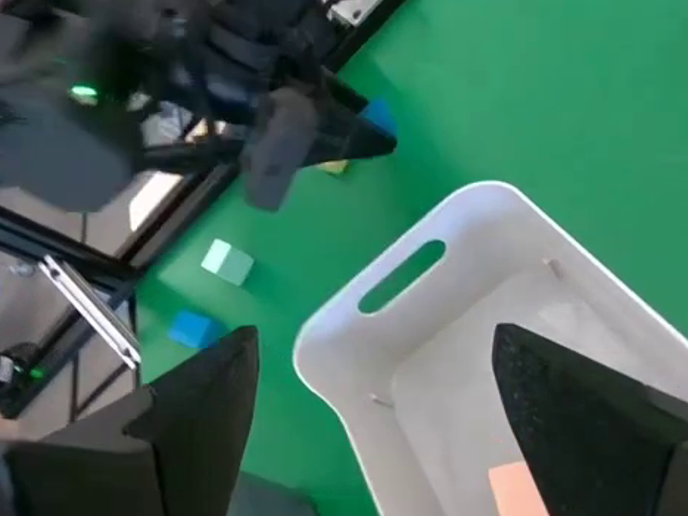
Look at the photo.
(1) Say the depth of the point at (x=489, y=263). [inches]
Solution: 10.0 inches.
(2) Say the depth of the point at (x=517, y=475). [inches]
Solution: 7.9 inches.
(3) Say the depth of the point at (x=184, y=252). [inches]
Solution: 20.3 inches.
